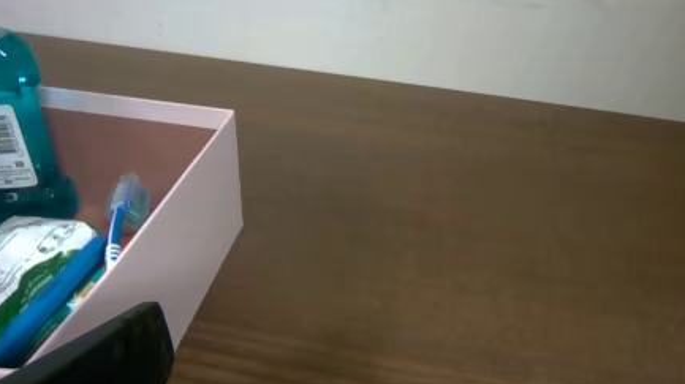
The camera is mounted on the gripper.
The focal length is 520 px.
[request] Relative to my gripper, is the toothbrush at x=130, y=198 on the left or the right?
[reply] The toothbrush at x=130, y=198? left.
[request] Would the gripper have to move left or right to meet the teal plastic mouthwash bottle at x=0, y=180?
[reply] From what I can see, left.
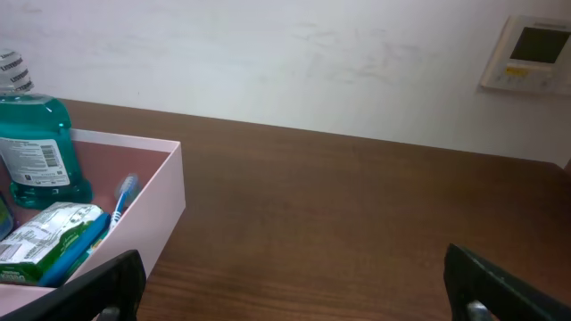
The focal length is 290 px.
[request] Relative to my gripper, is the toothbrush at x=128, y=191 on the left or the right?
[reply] The toothbrush at x=128, y=191? left.
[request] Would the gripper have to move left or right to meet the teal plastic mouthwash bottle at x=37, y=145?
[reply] From what I can see, left.
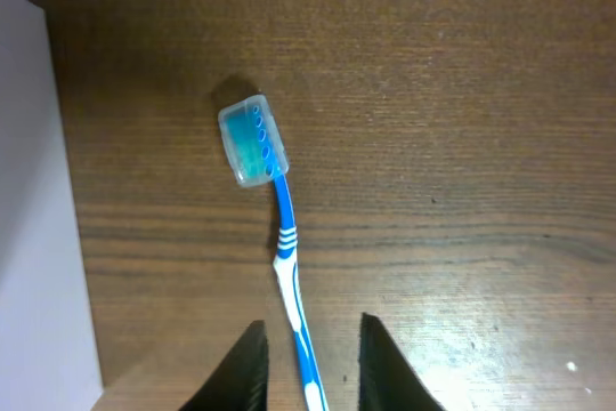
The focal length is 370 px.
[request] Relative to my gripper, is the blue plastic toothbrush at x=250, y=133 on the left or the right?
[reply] The blue plastic toothbrush at x=250, y=133? left.
